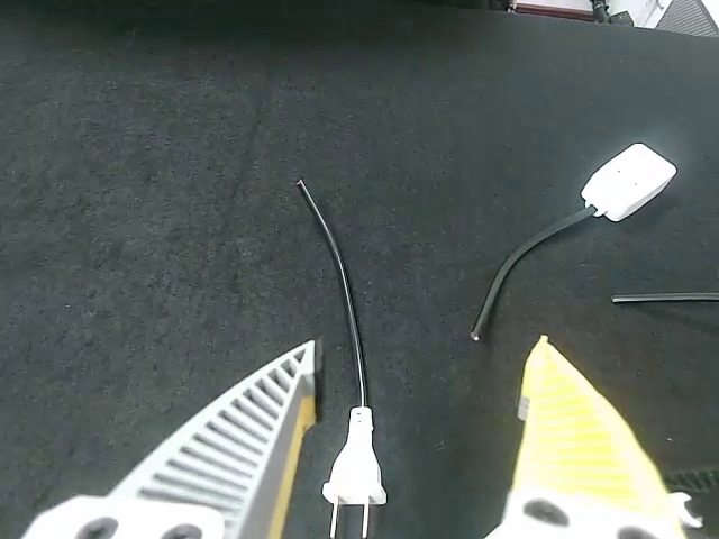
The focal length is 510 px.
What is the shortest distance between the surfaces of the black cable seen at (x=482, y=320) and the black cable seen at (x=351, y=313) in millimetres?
53 millimeters
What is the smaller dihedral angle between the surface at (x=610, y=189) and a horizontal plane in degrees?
46 deg
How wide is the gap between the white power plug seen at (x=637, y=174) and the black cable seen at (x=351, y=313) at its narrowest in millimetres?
145 millimeters
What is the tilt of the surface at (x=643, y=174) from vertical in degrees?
74 deg
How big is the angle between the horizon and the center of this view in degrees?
60 deg
